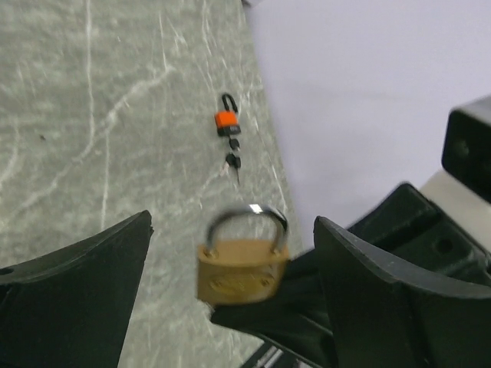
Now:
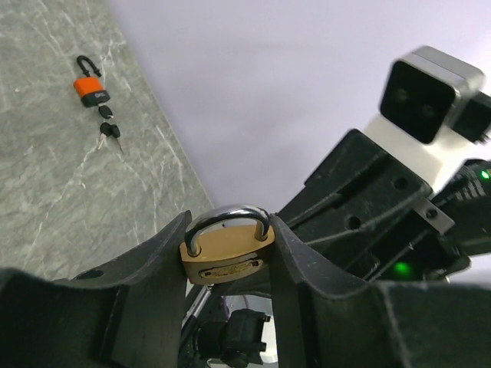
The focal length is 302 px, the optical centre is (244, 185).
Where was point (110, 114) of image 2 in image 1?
[238, 147]
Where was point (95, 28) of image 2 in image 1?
[242, 72]
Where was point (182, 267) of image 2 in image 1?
on the gripper
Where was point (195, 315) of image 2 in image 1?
[265, 366]
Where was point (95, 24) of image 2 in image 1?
[243, 69]
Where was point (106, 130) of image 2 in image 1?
[230, 160]
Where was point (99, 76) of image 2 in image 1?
[236, 112]
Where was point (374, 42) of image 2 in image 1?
out of view
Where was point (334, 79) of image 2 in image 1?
hidden
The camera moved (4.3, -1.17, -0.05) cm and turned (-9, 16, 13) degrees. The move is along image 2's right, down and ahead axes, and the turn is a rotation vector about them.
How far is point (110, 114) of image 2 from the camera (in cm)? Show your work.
Same point in image 1: (238, 147)
Lens distortion: small
Without the rotation = (238, 147) rotated by (9, -16, -13) degrees = (135, 107)
Disparity in x = 135 - 110 = 25 px
Pixels from centre = 135 - 244 = -109 px
Depth = (focal length * move right - pixels from centre * move ahead) / disparity = (302 * 4.3 - (-109) * (-0.05)) / 25 = (1298.6 - 5.45) / 25 = 1293.15 / 25 = 51.7 cm
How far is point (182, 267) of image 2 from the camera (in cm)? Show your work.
Same point in image 1: it moves with the camera, so can't triangulate
Estimated depth ~ 10.7 cm
